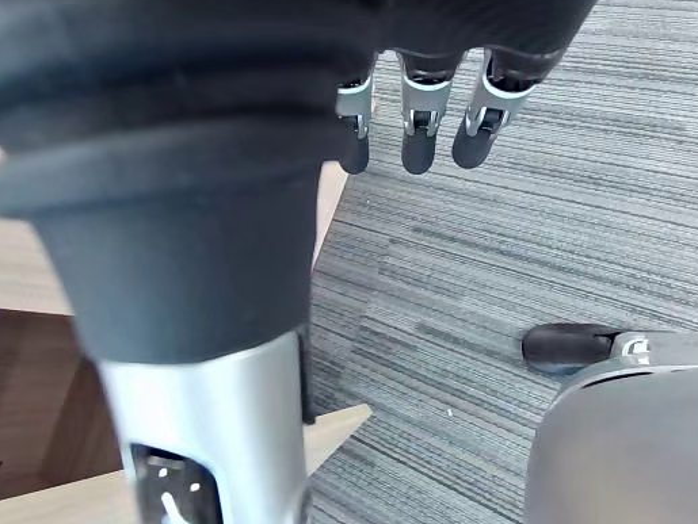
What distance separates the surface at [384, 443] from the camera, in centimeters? That's 61.2 cm.
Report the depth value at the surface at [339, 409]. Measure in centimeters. Somewhere near 65.0 cm.
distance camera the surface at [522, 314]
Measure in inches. Roughly 22.5 in from the viewpoint.
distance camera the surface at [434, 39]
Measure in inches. Somewhere near 3.0 in.
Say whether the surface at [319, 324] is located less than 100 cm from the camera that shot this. Yep
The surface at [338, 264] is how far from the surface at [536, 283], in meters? Best guess: 0.314 m.
